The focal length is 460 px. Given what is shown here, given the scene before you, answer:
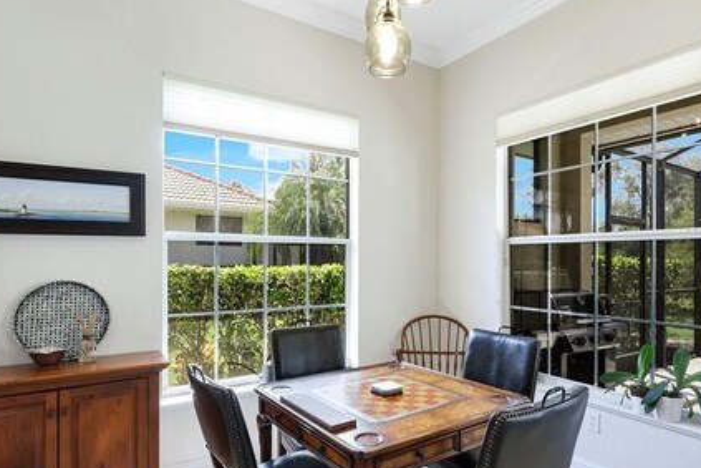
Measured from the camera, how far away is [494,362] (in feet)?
7.78

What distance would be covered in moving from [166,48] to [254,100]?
0.57 metres

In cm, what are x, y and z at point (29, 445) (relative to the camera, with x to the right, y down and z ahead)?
(-142, 94, 208)

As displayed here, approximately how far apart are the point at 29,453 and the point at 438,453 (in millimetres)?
1817

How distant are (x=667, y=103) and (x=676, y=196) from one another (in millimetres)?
516

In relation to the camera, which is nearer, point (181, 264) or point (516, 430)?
point (516, 430)

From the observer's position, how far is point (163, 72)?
9.29ft

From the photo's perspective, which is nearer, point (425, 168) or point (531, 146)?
point (531, 146)

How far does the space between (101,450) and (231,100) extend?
6.95ft

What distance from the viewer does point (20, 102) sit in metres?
2.47

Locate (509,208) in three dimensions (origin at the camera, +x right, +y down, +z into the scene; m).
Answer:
(1.20, -0.19, 3.43)

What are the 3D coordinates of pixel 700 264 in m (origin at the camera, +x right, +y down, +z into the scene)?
(1.86, 0.16, 2.35)

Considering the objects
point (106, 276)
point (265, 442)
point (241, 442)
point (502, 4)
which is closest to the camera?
point (241, 442)

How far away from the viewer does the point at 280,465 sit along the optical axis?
1.86 meters

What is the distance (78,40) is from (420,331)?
298cm

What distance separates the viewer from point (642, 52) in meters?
2.54

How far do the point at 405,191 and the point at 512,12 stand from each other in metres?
1.46

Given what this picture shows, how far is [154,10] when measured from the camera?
2834 mm

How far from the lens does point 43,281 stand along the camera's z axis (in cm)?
247

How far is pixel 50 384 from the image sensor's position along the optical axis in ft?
6.96

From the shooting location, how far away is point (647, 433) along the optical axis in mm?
2410

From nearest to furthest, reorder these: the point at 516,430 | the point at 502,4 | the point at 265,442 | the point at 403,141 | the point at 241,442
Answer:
the point at 516,430
the point at 241,442
the point at 265,442
the point at 502,4
the point at 403,141

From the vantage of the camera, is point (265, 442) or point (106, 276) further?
point (106, 276)
